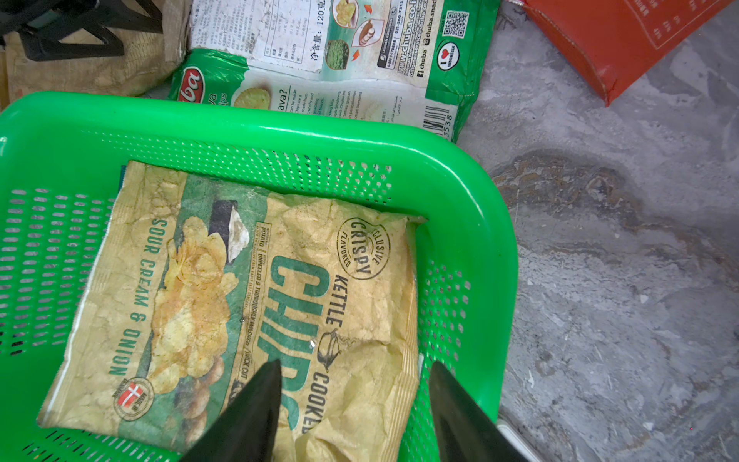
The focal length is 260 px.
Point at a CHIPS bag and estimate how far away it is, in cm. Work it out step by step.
Location: (200, 299)
Edges: (84, 293), (417, 356)
Span in pixels = √((417 - 84)² + (356 - 293)²) = 339 px
True span ≈ 27.2 cm
Distance = focal length × true span / span in pixels = 260 × 27.2 / 339 = 20.9 cm
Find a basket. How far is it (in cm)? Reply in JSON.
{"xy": [280, 123], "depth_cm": 14.3}
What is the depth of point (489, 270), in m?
0.124
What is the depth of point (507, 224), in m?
0.121
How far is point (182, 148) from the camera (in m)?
0.178
